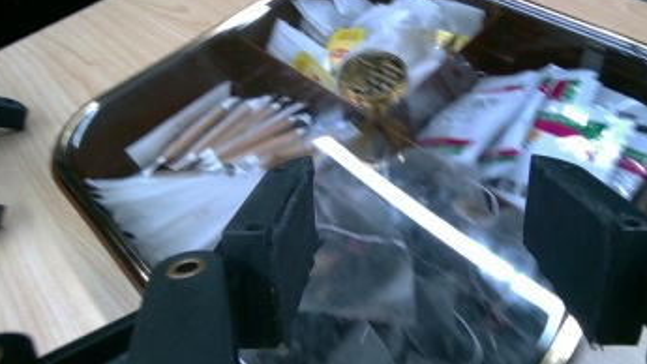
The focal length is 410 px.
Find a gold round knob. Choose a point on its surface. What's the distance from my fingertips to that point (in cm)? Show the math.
Where the fingertips would meet: pixel (417, 179), depth ~ 11.2 cm
Gold round knob: pixel (372, 74), depth ~ 18.8 cm
Forward = object depth - fingertip depth = 18.8 - 11.2 = 7.6 cm
Right of the fingertips ~ -1.5 cm
Down from the fingertips ~ -4.4 cm
Straight-line distance = sqrt(forward**2 + right**2 + down**2) = sqrt(7.6**2 + (-1.5)**2 + (-4.4)**2) = 8.9 cm
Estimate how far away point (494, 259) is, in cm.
16.3
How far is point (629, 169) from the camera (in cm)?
19.0
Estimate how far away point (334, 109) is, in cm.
22.5
